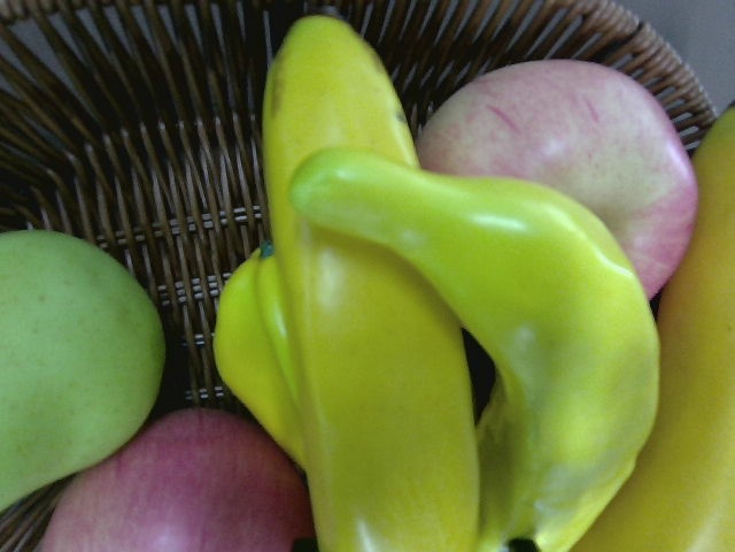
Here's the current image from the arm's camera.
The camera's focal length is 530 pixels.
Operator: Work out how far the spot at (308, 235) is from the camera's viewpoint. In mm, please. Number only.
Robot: 104
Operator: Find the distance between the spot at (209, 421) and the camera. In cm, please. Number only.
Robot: 16.7
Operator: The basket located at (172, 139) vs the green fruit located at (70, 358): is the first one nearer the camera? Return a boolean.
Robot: false
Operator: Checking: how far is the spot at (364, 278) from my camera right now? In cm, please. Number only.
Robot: 10.2
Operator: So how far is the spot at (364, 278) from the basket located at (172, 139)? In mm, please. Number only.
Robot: 104
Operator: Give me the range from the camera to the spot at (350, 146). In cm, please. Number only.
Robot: 10.4
